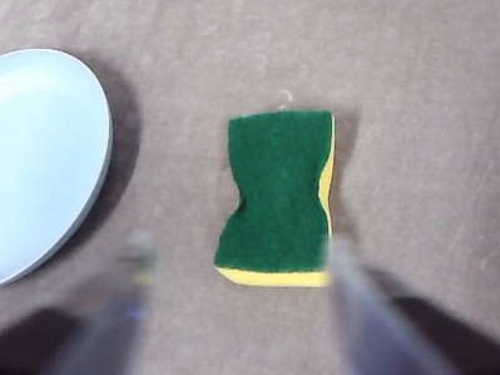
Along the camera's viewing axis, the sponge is 31.5 centimetres out.
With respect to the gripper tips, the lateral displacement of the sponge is 1.8 centimetres to the right.
